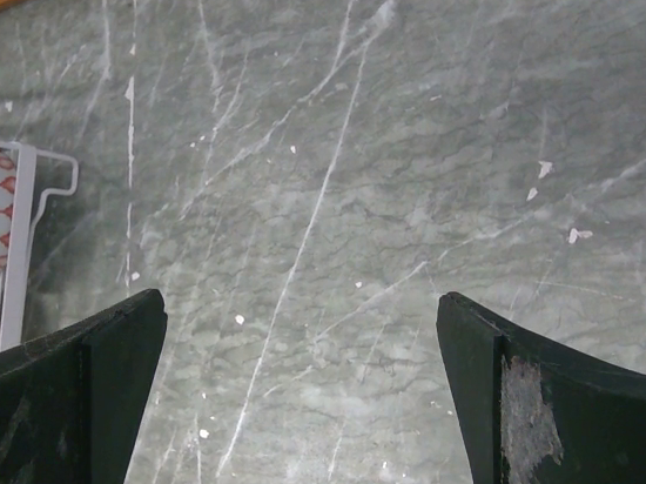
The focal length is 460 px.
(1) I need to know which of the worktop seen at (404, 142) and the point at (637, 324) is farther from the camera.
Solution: the worktop seen at (404, 142)
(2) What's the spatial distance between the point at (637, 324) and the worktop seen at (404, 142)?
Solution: 16.5 centimeters
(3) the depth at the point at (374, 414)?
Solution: 29.7 centimeters
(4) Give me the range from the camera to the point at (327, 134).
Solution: 32.2 centimeters
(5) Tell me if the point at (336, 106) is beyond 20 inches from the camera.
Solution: no
